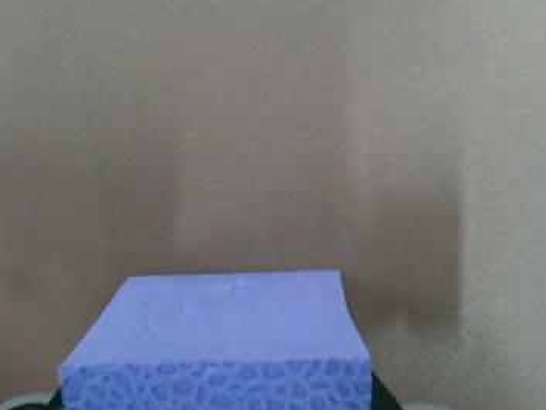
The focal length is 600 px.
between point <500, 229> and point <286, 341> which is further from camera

point <500, 229>

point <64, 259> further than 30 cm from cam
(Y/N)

N

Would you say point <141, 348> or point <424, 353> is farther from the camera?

point <424, 353>

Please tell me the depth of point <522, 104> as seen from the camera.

16 cm

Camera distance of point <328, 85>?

16 cm

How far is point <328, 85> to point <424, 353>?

8 cm

